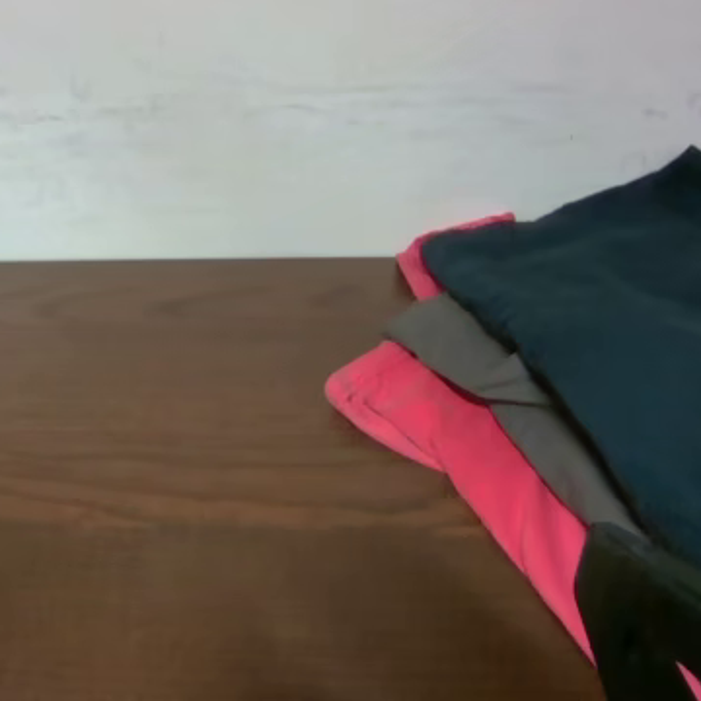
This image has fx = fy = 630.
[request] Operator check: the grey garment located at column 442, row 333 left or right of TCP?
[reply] right
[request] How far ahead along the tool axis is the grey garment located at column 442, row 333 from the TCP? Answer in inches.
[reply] about 12.5 inches
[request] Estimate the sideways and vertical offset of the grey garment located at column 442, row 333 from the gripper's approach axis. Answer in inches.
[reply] right 4.7 inches, down 3.8 inches
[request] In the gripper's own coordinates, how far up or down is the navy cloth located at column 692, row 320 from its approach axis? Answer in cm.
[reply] down 5.9 centimetres
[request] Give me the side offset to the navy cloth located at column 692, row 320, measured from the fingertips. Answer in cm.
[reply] right 23.6 centimetres
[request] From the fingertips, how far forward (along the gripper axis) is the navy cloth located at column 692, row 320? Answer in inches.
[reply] about 9.9 inches
